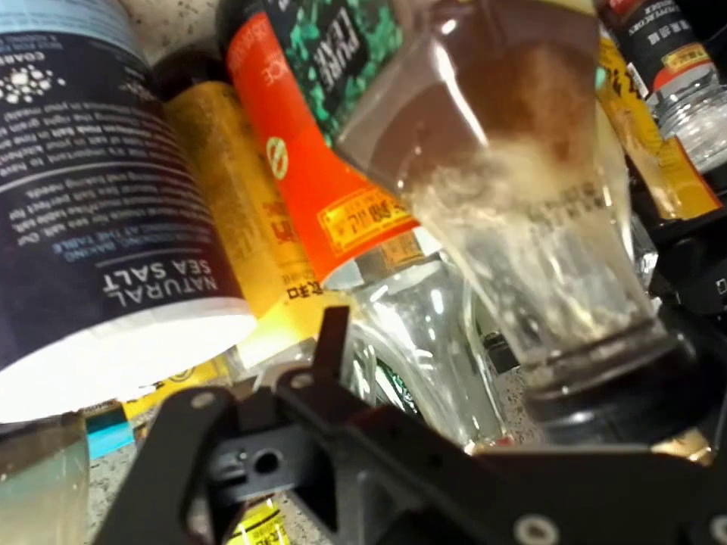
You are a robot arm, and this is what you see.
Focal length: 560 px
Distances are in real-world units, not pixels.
The vector from the spot at pixel (642, 29) to the spot at pixel (490, 139) has a length of twenty-eight centimetres.
The distance from the camera to the spot at pixel (642, 29) comes out to thirty-four centimetres.
The spot at pixel (595, 253) has a depth from the camera of thirteen centimetres.
As the crow flies, the spot at pixel (306, 290) to the spot at pixel (427, 159) is eleven centimetres.
Measured point to point, the spot at pixel (493, 170) and the spot at pixel (519, 453) are seven centimetres apart.
Between the spot at pixel (519, 453) and the spot at pixel (490, 139), the lens is nearest to the spot at pixel (519, 453).
Between the spot at pixel (427, 159) and the spot at pixel (306, 290), the one that comes first in depth is the spot at pixel (427, 159).
The z-distance from the camera to the spot at pixel (493, 170) is fourteen centimetres.
